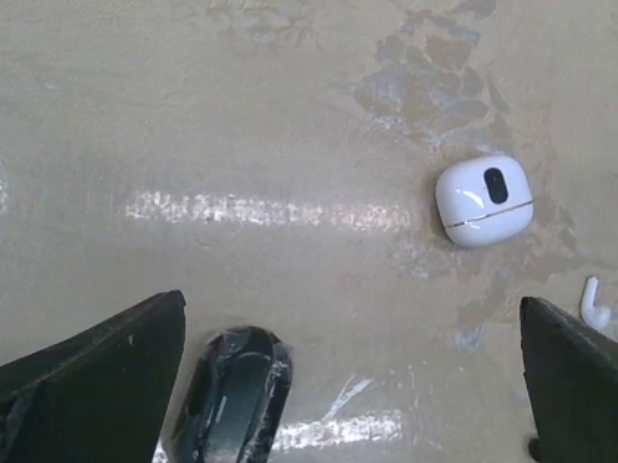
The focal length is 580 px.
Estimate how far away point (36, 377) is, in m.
0.09
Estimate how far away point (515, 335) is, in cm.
31.6
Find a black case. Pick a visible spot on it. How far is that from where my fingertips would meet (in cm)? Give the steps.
Where the fingertips would meet: pixel (349, 308), depth ~ 14.8 cm
Black case: pixel (230, 410), depth ~ 22.2 cm
Forward = object depth - fingertip depth = 22.2 - 14.8 = 7.4 cm
Right of the fingertips ~ -5.1 cm
Down from the fingertips ~ 5.2 cm
Distance = sqrt(forward**2 + right**2 + down**2) = sqrt(7.4**2 + (-5.1)**2 + 5.2**2) = 10.4 cm
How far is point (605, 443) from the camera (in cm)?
9.1
